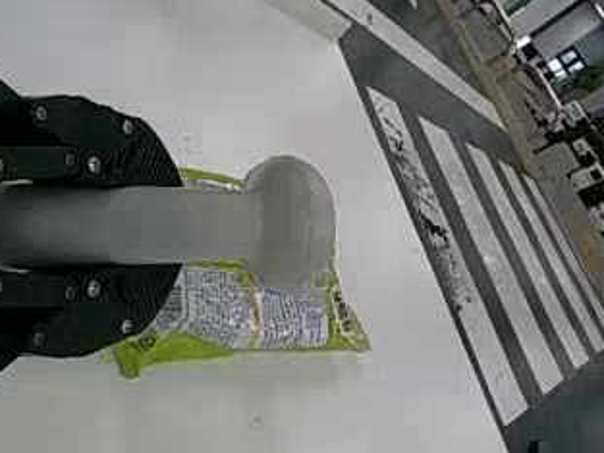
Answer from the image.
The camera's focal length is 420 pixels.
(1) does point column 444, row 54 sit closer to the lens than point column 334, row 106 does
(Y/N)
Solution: N.
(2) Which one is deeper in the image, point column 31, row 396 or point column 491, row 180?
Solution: point column 491, row 180
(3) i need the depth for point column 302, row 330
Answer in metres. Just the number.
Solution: 0.331
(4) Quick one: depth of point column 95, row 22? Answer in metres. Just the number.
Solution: 0.390
